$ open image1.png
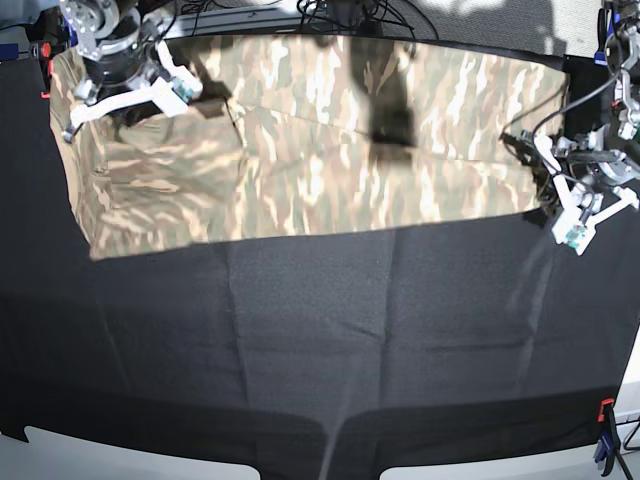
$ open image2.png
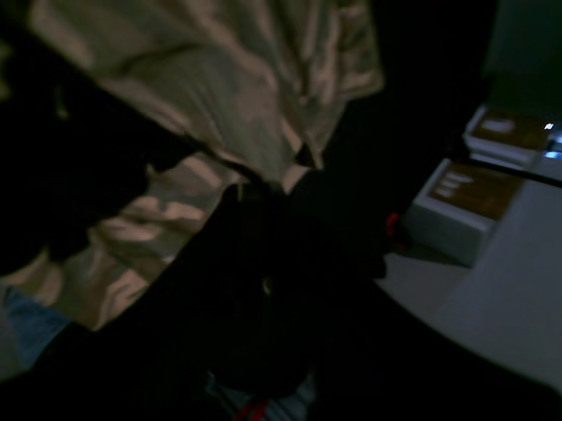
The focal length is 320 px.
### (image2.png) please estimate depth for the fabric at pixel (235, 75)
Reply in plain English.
It's 19.9 cm away.

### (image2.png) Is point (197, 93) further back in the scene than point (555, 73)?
No

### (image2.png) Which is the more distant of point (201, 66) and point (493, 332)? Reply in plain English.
It would be point (493, 332).

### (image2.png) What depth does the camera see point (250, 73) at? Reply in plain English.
The camera is 20.7 cm from point (250, 73).

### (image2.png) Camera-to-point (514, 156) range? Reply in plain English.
About 141.5 cm.

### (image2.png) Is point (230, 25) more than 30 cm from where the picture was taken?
No

